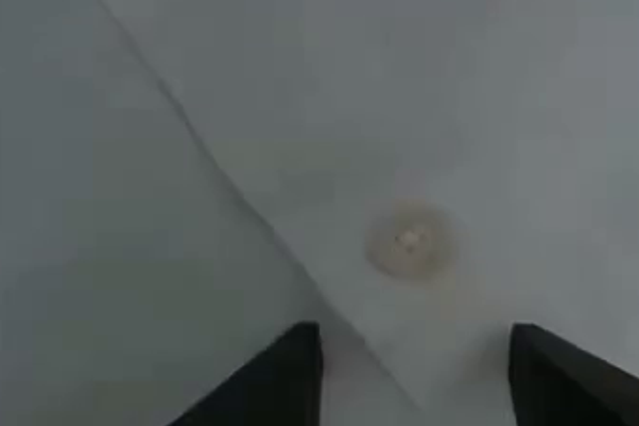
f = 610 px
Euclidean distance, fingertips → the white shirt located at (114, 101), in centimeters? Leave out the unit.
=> 7.2
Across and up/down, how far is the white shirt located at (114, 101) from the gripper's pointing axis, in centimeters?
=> left 5.6 and up 4.2
